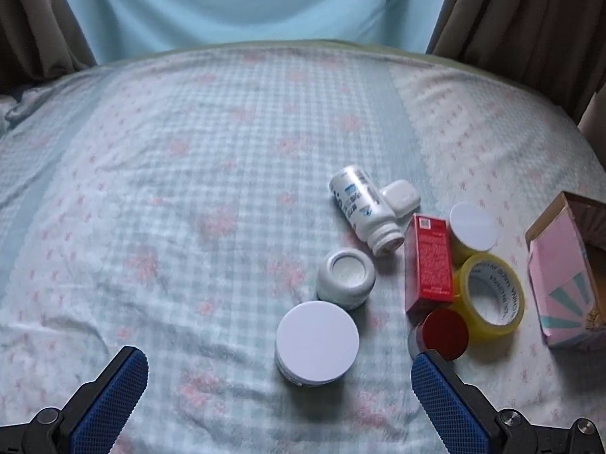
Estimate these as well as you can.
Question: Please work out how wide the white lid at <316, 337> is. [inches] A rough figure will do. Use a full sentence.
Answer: The breadth of the white lid at <316, 337> is about 3 in.

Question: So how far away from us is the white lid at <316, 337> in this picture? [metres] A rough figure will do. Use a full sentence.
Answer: From where the picture was taken, the white lid at <316, 337> is about 0.25 m away.

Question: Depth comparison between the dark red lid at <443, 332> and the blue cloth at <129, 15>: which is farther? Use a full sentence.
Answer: Of the dark red lid at <443, 332> and the blue cloth at <129, 15>, the one with the larger depth is the blue cloth.

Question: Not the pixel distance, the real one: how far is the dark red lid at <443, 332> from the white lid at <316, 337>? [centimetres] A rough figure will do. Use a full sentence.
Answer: The real-world distance between the dark red lid at <443, 332> and the white lid at <316, 337> is approximately 13 cm.

